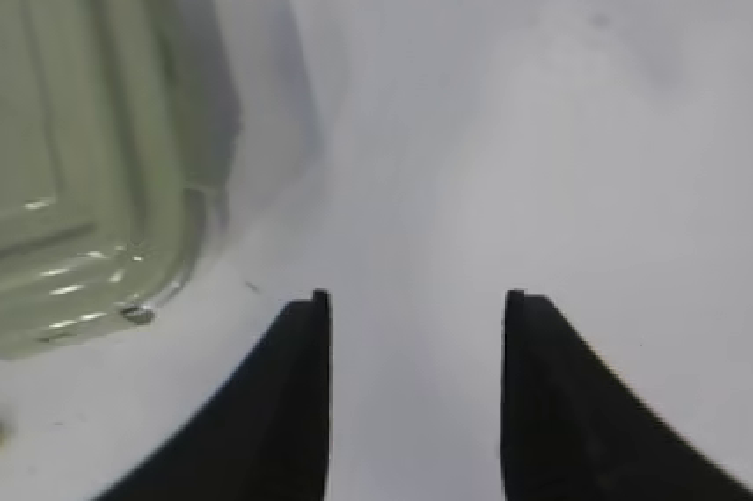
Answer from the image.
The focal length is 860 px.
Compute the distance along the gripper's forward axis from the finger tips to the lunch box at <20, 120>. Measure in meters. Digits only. 0.152
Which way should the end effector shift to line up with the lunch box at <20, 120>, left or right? left
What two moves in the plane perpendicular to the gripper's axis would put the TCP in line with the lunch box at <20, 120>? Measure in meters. 0.116 to the left, 0.022 down
